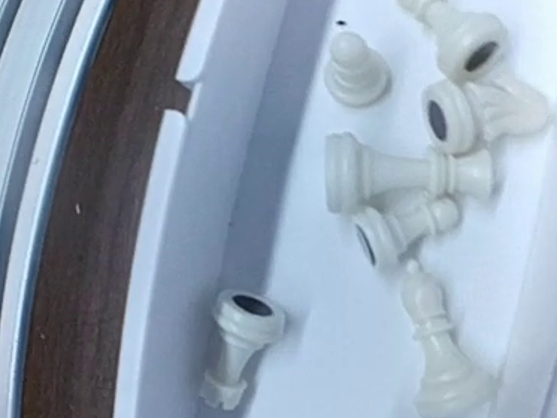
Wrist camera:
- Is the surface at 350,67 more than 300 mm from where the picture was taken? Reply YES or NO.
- NO.
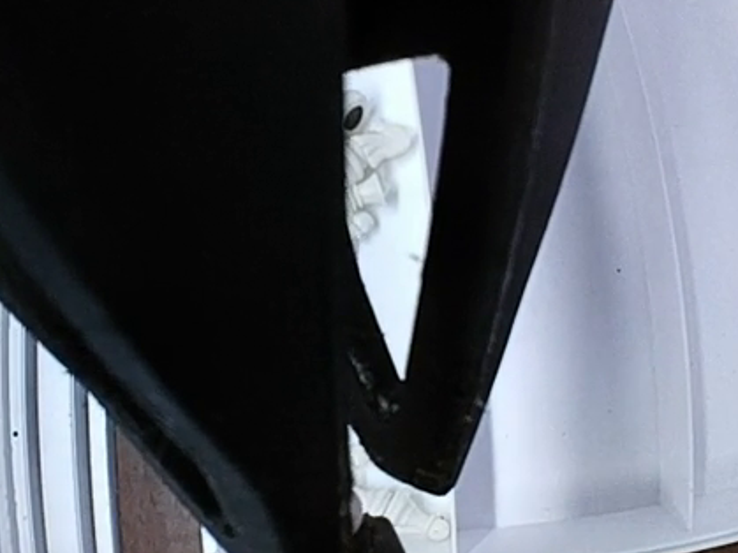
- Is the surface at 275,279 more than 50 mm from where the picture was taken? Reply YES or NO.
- NO.
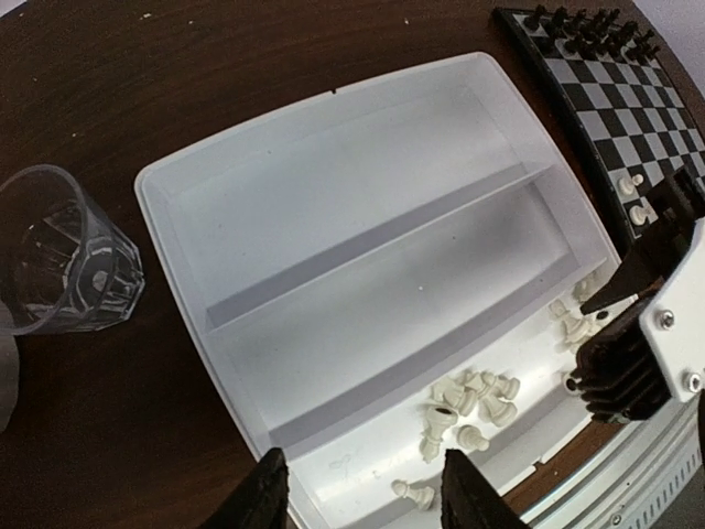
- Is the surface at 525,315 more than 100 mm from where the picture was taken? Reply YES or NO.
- YES.
